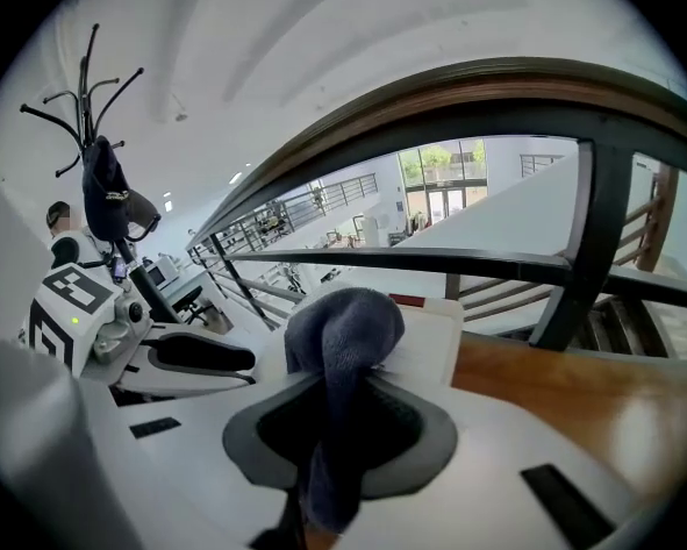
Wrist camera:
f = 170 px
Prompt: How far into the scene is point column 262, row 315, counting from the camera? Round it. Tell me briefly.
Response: Roughly 124 cm from the viewpoint.

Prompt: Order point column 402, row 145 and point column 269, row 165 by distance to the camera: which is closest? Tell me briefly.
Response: Should be point column 402, row 145.

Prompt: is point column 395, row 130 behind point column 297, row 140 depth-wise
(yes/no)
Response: no

